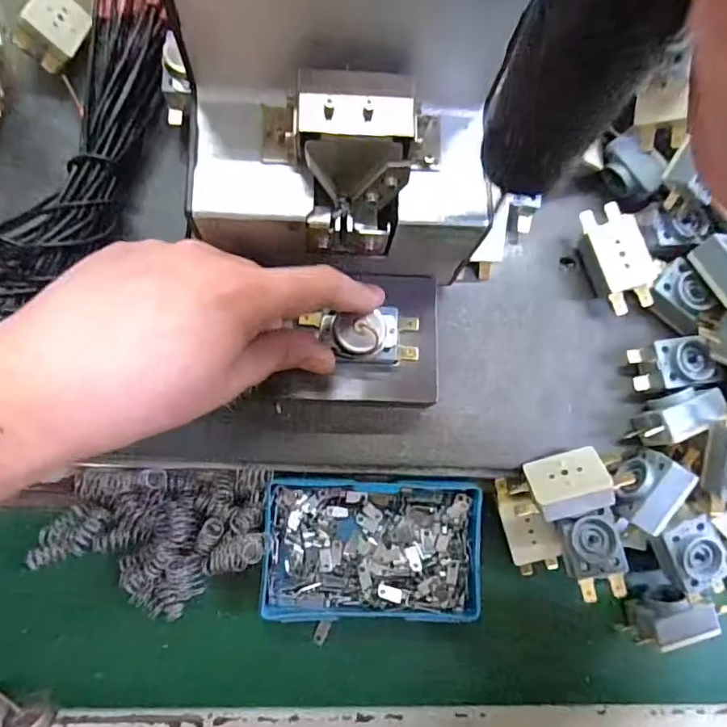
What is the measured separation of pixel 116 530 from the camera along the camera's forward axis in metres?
0.282

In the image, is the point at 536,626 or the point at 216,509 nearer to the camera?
the point at 216,509

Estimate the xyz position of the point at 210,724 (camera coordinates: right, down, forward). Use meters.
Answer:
(-0.080, 0.189, 0.275)

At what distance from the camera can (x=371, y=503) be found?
29.9 cm

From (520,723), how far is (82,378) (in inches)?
11.39

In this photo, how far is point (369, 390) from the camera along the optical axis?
26.3 centimetres

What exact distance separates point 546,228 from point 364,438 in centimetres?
16.7

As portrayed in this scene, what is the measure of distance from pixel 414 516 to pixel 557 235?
187 millimetres

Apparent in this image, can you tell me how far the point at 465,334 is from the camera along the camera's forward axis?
0.296 m

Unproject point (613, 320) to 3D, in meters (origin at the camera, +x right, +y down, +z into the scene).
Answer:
(0.143, -0.025, 0.300)

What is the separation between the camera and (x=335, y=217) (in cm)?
22.4

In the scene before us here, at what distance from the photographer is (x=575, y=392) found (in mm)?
296

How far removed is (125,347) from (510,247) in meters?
0.226

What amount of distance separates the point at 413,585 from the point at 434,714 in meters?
0.070

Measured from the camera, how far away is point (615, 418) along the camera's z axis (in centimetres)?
29.5

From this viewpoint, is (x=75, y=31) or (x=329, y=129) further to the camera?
(x=75, y=31)

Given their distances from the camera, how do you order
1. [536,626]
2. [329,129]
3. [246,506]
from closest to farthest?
[329,129]
[246,506]
[536,626]

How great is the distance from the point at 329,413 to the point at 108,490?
0.410 ft

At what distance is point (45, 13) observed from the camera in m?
0.281

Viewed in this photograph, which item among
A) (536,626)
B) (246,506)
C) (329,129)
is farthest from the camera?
(536,626)

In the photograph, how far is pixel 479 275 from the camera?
306mm

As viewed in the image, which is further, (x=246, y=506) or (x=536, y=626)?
(x=536, y=626)

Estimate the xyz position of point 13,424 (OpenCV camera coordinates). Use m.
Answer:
(-0.107, 0.019, 0.160)
